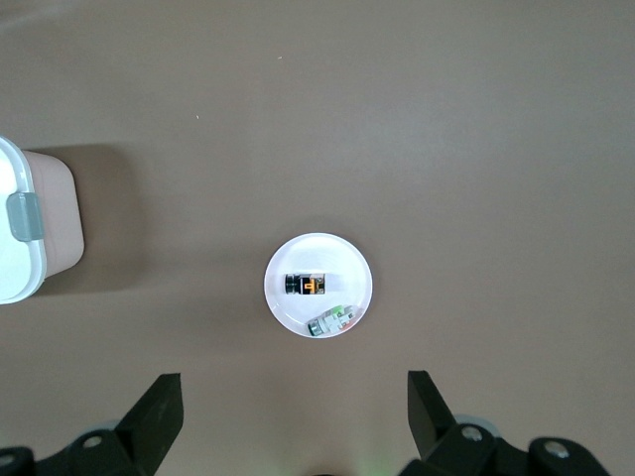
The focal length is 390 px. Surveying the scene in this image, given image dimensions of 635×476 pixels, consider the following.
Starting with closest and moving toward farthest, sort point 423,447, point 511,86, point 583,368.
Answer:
point 423,447, point 511,86, point 583,368

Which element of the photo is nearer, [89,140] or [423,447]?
[423,447]

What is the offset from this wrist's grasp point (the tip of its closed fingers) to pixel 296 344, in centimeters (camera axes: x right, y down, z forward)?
(-3.2, 12.8, 52.5)

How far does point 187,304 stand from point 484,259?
0.528 metres

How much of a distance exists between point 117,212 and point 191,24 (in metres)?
0.341

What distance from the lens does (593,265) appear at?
653 mm

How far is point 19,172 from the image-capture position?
509 millimetres

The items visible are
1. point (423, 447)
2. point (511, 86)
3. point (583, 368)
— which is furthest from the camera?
point (583, 368)

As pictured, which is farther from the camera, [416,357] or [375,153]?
[416,357]

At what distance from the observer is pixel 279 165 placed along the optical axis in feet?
2.133

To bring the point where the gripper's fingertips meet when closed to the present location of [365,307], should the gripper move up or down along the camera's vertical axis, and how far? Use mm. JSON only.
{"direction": "down", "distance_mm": 57}

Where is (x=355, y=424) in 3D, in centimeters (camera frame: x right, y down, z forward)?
(6.5, 34.1, 70.5)

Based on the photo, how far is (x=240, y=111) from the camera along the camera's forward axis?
0.640 metres

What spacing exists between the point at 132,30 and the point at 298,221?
418 millimetres

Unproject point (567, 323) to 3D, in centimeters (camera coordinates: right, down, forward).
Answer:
(43.2, 14.7, 66.8)

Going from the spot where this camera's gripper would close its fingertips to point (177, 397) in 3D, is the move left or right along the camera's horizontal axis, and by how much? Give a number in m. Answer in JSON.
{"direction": "left", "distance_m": 0.044}

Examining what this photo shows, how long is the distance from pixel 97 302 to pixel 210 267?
22.1 centimetres

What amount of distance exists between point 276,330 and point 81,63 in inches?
22.08

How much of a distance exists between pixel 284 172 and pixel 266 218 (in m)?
0.085

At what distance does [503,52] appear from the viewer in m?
0.615

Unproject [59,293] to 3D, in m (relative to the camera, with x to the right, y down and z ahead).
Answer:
(-0.474, 0.096, 0.690)

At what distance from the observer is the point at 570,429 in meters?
0.692

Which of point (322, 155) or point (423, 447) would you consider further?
point (322, 155)

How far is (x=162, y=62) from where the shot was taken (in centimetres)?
63.4

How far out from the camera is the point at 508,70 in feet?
2.030

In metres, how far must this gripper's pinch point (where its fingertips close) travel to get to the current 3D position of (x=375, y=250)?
0.512

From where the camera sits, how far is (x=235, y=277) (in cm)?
67.7
